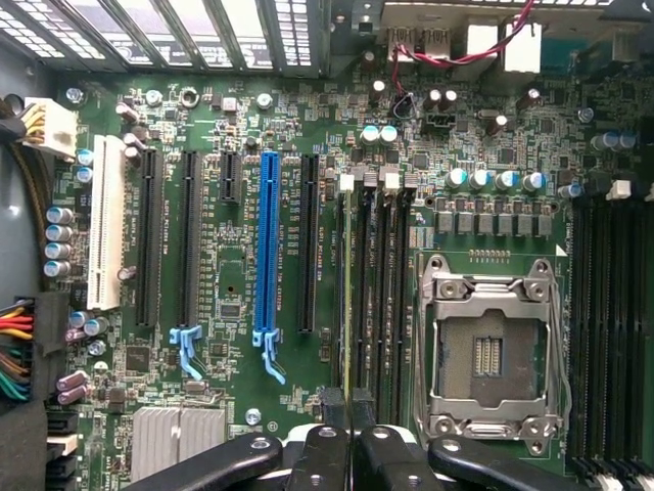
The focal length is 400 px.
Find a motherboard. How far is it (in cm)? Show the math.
Location: (276, 240)
Endpoints: (52, 284), (637, 268)
Apparent size = √((637 - 52)² + (284 - 268)²) = 585 px
Physical size ≈ 30.6 cm
Depth = focal length · physical size / apparent size = 400 · 30.6 / 585 = 20.9 cm
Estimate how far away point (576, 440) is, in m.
0.206
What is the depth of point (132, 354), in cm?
20.8
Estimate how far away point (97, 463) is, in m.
0.207
